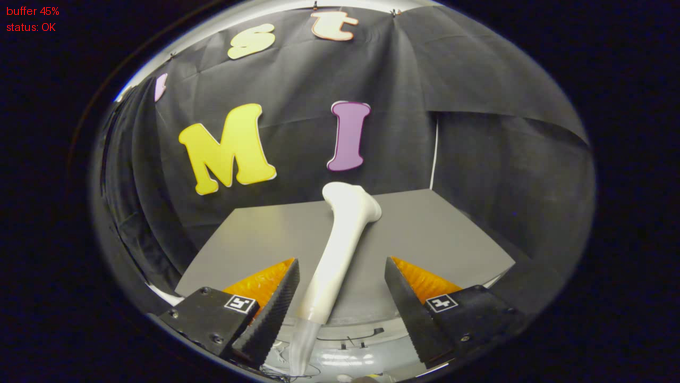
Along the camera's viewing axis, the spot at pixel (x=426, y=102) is four hundred sixty-three millimetres out.
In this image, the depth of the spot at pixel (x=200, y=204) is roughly five hundred twenty-five millimetres.
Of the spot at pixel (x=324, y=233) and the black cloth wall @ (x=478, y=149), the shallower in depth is the spot at pixel (x=324, y=233).
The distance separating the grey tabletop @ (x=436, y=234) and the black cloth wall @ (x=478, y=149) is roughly three hundred sixty-one millimetres.
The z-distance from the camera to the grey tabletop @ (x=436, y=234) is two hundred forty-seven millimetres.
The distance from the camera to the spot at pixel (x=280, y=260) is two hundred twenty millimetres.
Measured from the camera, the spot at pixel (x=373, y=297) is one hundred fifty-three millimetres away.
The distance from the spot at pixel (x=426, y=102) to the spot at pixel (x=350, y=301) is six hundred fifty millimetres.
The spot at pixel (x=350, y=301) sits one hundred fifty-one millimetres from the camera.
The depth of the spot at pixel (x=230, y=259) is two hundred fifteen millimetres.
